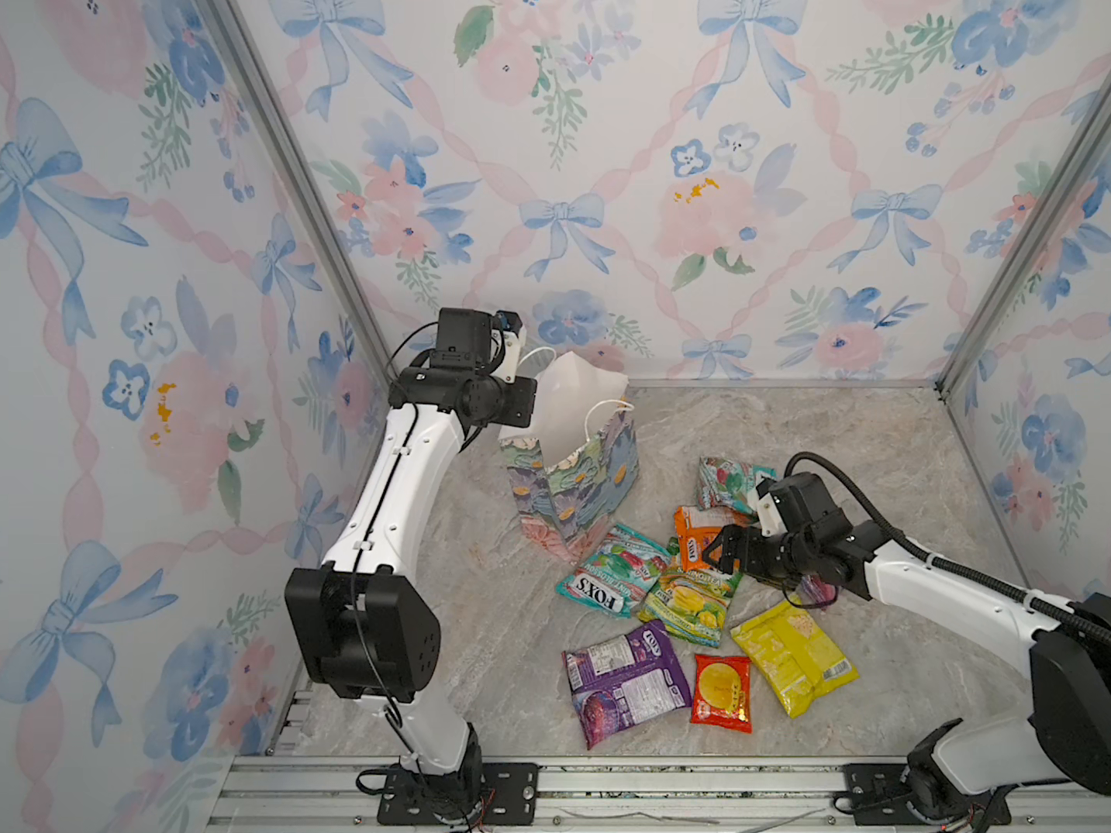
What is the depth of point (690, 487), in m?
1.062
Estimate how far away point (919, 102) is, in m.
0.849
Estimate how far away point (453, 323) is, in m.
0.637
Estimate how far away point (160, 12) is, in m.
0.664
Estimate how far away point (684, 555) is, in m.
0.946
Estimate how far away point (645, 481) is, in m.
1.075
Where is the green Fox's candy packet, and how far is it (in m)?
(619, 577), 0.914 m
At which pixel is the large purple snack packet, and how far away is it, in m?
(622, 682), 0.820 m
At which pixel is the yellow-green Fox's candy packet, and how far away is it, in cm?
(691, 606), 88.8 cm
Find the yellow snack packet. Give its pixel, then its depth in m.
(805, 662), 0.839 m
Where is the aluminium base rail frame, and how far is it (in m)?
(599, 817), 0.741 m
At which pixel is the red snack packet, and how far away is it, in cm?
(722, 684), 83.5 cm
